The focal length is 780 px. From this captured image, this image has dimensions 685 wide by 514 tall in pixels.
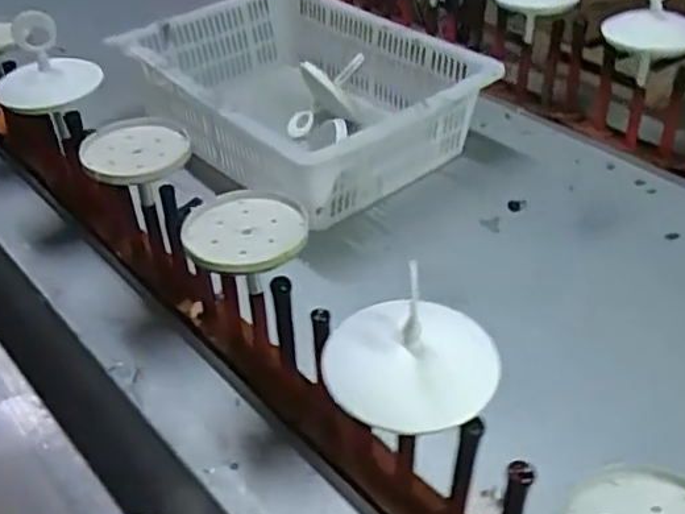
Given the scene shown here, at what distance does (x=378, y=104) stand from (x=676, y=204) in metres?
0.500

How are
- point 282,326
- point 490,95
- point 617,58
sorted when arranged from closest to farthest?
point 282,326 → point 617,58 → point 490,95

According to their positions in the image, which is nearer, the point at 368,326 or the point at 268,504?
the point at 368,326

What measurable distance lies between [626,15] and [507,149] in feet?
0.809

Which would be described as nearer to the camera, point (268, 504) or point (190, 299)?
point (268, 504)

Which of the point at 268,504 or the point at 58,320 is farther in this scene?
the point at 58,320

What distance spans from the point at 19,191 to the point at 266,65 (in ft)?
1.499

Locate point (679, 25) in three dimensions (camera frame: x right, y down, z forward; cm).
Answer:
(43.1, -29.6, 99.4)

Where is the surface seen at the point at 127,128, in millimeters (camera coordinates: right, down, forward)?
(-227, -135, 830)

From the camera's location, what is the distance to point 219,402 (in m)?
0.776

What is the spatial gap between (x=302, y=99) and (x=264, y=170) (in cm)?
21.4

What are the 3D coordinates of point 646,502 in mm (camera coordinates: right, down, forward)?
(186, 151, 479)

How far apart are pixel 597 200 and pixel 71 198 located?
27.29 inches

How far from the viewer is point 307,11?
4.375 feet

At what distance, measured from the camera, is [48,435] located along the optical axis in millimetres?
984

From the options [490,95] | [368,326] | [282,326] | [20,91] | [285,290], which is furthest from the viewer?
[490,95]

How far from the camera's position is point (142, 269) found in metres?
0.926

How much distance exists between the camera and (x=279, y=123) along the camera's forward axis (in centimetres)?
118.0

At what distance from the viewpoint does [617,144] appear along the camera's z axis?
113.1 centimetres

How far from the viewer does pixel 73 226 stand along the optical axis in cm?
99.5

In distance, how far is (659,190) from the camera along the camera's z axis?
104.7 cm

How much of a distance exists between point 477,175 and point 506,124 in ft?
0.508

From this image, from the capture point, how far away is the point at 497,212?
102.5 cm
